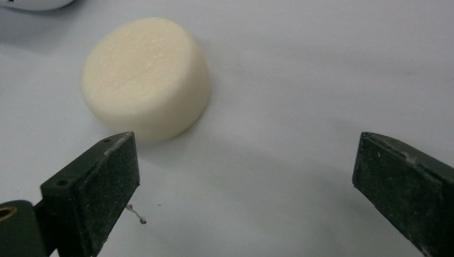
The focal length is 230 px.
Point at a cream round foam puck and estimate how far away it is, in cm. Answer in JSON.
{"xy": [146, 78], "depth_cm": 11.0}
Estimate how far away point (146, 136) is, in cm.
11.9
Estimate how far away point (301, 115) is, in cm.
12.5
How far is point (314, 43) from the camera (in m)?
0.14
